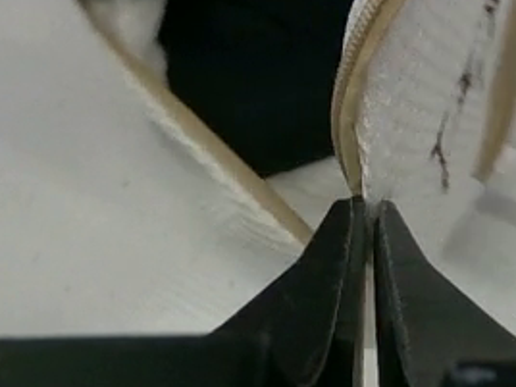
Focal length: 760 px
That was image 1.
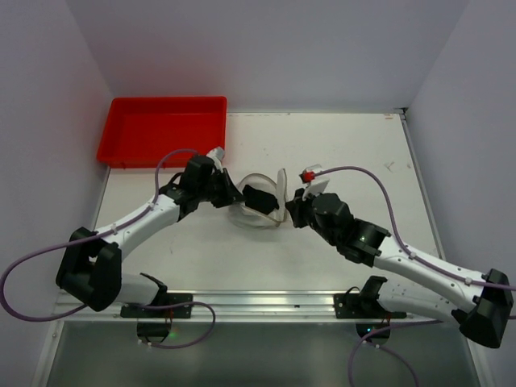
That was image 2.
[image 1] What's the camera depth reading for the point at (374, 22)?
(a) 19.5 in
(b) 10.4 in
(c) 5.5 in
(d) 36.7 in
(c)
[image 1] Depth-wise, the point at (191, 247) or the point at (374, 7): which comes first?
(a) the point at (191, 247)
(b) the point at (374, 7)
(b)
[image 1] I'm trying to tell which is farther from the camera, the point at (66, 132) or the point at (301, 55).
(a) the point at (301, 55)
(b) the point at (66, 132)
(b)
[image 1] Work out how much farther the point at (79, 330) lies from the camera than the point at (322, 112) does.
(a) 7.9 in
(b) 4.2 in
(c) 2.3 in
(c)
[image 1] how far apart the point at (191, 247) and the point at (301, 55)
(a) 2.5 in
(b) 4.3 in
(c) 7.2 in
(b)
